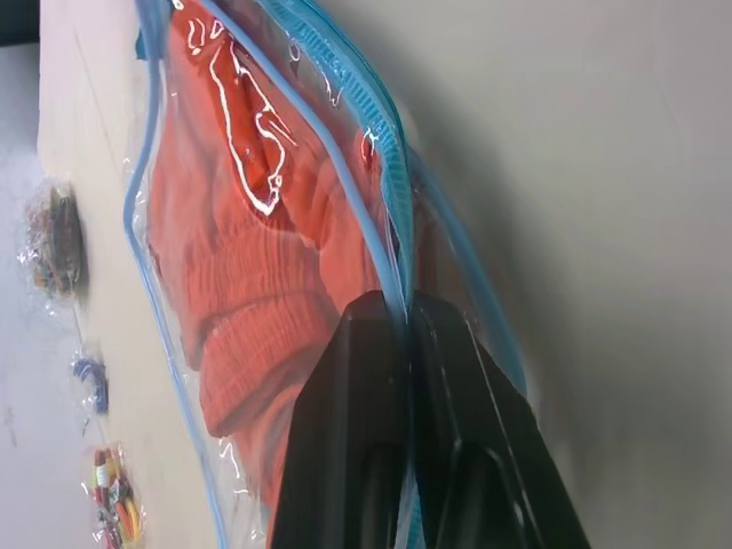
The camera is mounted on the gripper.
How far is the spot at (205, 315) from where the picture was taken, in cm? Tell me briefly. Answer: Along the camera's viewing axis, the spot at (205, 315) is 15.5cm out.
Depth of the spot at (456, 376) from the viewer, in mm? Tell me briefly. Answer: The estimated depth of the spot at (456, 376) from the camera is 64mm.
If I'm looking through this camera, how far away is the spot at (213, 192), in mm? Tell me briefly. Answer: The spot at (213, 192) sits 150mm from the camera.
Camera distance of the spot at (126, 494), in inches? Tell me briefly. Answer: The spot at (126, 494) lies at roughly 18.7in from the camera.
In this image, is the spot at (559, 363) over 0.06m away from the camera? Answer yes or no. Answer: Yes
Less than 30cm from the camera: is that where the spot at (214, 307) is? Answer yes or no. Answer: Yes
